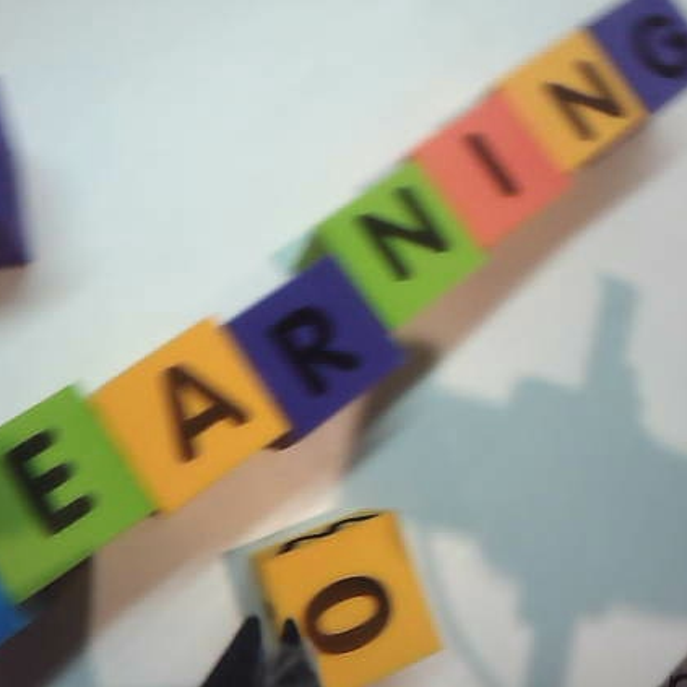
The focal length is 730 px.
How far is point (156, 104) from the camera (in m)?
0.324
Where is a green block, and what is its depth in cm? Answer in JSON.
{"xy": [43, 489], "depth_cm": 23.1}
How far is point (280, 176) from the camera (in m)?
0.330
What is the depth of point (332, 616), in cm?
24.9
